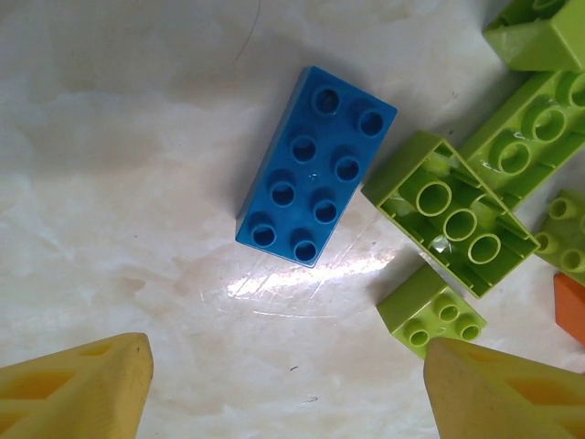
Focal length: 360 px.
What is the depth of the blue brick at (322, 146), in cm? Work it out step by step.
Actual size: about 6.2 cm
Opposite edges: (269, 253), (353, 86)
Size in the image = sqrt((353 - 269)^2 + (253 - 86)^2) = 187 px
Distance from the camera = focal length * actual size / size in the image = 360 * 6.2 / 187 = 11.9 cm
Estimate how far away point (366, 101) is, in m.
0.114
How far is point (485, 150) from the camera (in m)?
0.135
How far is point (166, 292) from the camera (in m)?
0.155
